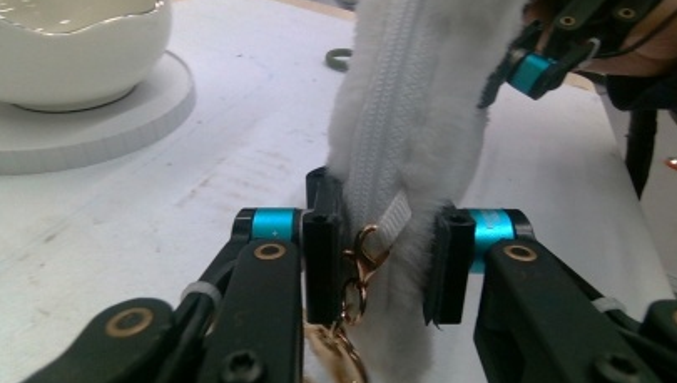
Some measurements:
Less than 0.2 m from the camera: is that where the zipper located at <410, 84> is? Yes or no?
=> yes
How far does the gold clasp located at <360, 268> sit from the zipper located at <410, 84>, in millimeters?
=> 50 mm
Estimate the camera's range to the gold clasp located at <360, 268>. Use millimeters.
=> 98 mm
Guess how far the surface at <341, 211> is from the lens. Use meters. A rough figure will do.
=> 0.10 m
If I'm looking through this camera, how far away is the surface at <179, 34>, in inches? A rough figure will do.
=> 15 in
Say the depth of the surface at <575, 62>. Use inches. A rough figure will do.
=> 6 in
